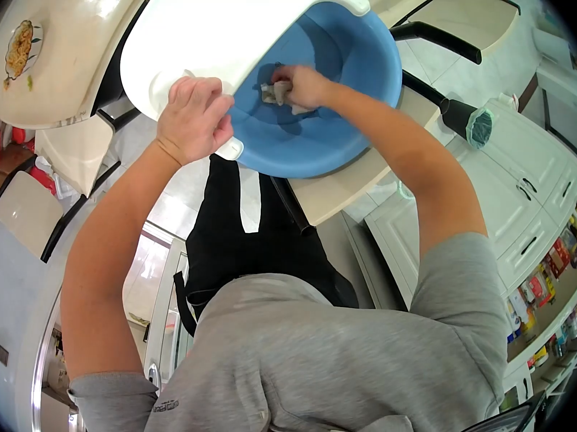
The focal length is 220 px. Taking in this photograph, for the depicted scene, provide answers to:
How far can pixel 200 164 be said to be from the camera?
1.076 metres

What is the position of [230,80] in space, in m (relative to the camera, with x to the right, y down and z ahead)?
(-0.078, -0.191, 0.261)

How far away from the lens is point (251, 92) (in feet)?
1.343

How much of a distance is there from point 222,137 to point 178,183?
104.3 centimetres

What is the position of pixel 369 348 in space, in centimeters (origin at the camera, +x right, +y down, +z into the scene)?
(7.3, 11.6, 16.0)

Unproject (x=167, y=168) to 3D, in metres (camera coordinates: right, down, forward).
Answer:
(-0.170, -0.067, 0.274)

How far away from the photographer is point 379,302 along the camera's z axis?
0.828 m

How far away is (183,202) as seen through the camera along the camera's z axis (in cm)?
124.6

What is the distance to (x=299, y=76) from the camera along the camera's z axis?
1.080ft

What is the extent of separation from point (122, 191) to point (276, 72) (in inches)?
13.68

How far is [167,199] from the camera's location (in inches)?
47.48

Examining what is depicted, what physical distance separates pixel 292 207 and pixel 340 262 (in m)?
0.602

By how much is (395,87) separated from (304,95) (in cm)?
16.6

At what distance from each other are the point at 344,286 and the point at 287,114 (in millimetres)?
412

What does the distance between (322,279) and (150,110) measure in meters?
0.453

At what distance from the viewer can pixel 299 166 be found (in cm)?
38.4

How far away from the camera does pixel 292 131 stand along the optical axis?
46.5 centimetres

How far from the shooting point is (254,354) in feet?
0.611
